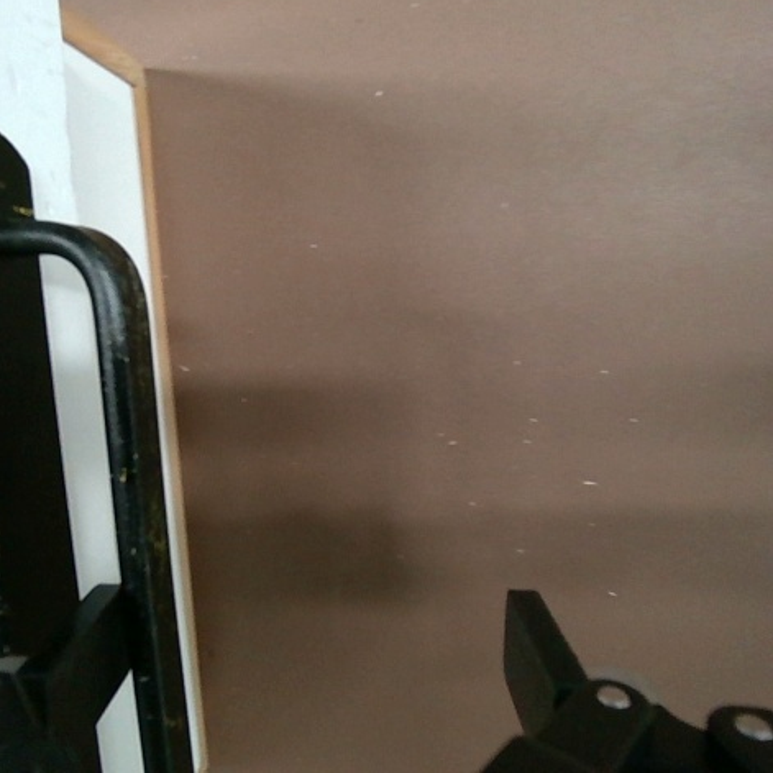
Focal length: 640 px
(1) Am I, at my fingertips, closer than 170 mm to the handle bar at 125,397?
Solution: Yes.
